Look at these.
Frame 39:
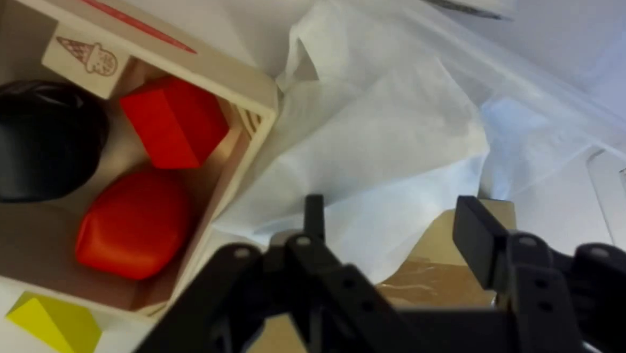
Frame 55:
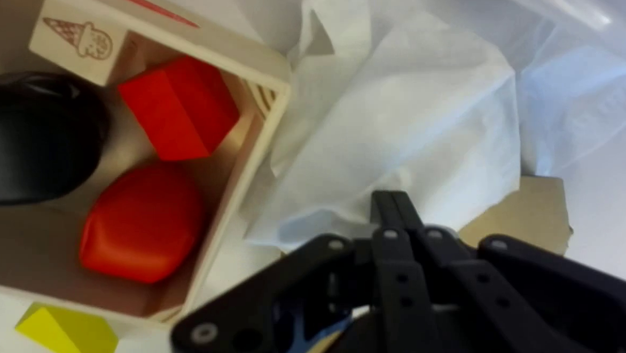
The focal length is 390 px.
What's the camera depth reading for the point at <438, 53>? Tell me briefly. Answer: About 149 mm.
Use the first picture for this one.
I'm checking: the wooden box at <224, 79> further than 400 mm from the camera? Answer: No
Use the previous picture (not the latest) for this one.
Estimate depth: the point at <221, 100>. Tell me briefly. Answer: Roughly 213 mm from the viewpoint.
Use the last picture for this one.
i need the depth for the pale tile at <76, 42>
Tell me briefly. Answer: Depth: 151 mm.
